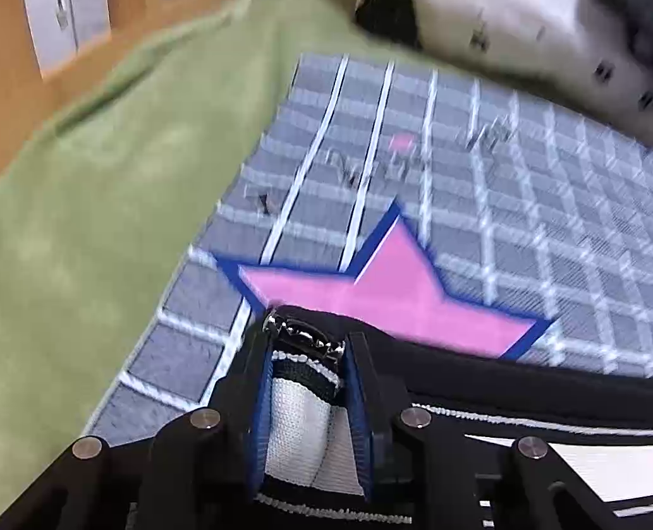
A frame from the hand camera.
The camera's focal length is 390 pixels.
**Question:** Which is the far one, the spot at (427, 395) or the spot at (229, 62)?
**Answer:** spot at (229, 62)

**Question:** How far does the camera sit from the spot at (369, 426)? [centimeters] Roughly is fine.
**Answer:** 8

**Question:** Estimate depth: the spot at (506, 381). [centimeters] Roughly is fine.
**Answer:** 15

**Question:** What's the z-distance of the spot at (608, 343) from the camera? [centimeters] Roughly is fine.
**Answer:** 19

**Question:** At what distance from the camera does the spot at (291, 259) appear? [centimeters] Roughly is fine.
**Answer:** 21

